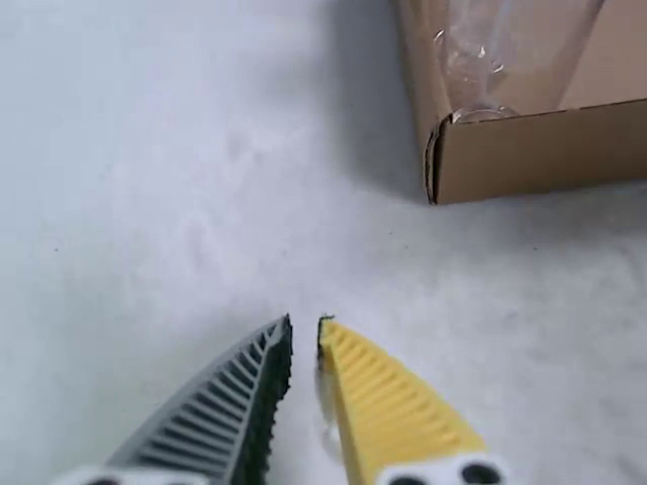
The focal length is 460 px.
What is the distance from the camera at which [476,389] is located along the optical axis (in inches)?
5.82

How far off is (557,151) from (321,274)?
9.1 centimetres

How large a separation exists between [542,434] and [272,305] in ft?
0.324

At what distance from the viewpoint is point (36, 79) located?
25.4 centimetres

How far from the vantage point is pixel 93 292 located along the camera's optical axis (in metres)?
0.192

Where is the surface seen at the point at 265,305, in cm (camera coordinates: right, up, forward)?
(-2.3, -2.3, 17.4)

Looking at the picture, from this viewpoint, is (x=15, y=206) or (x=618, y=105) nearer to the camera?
(x=618, y=105)

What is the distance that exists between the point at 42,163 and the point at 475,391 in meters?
0.223

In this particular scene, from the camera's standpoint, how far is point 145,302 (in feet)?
0.608

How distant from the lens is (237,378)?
0.103 m

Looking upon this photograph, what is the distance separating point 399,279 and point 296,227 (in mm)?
47

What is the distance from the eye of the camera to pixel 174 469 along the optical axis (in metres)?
0.078

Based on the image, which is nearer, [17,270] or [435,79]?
[435,79]

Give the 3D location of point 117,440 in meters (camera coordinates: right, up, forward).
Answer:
(-0.075, -0.071, 0.166)

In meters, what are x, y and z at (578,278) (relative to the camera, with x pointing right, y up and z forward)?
(0.086, -0.011, 0.156)

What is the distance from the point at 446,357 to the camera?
15.4 centimetres

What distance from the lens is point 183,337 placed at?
176mm

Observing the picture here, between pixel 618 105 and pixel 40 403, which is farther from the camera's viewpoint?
pixel 40 403

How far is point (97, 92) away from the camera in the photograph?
24.1 centimetres

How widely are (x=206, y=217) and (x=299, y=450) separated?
0.100 m

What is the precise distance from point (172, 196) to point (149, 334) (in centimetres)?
6.2
